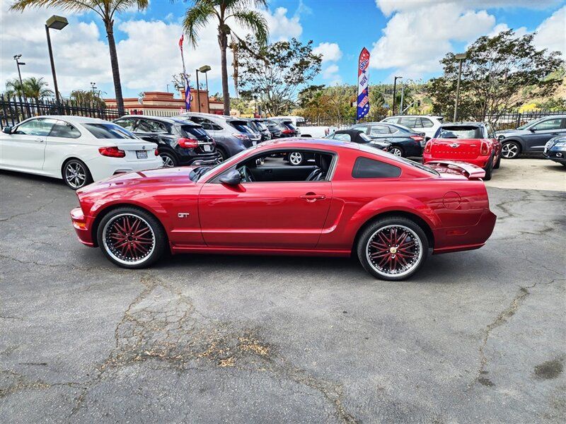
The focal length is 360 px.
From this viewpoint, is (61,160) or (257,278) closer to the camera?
(257,278)

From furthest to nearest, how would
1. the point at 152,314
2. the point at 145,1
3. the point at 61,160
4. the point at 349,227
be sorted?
1. the point at 145,1
2. the point at 61,160
3. the point at 349,227
4. the point at 152,314

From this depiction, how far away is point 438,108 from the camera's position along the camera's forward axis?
28312 millimetres

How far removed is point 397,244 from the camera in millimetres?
3777

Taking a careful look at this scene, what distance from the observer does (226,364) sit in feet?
8.23

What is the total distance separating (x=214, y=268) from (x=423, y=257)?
7.39 ft

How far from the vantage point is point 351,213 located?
3.69 metres

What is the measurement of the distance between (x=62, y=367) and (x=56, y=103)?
1318 centimetres

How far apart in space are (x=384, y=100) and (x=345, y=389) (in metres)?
69.8

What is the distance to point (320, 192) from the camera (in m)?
3.71

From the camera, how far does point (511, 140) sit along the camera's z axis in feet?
46.4

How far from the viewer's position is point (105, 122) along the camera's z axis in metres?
8.08

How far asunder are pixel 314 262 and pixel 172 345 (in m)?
2.04

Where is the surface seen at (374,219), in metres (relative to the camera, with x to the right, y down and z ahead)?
(0.94, 0.08, 3.75)

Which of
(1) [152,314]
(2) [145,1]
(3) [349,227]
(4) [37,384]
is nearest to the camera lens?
(4) [37,384]

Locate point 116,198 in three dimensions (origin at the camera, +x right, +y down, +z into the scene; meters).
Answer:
(-1.77, -0.15, 3.86)

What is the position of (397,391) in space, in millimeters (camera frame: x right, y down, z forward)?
(715, 1123, 2281)

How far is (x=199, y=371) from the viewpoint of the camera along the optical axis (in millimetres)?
2438

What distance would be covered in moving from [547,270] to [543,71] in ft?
77.1

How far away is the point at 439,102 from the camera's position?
27453 millimetres

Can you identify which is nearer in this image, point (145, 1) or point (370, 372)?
point (370, 372)

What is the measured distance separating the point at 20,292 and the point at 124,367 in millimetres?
1754

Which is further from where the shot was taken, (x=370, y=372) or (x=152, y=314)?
(x=152, y=314)
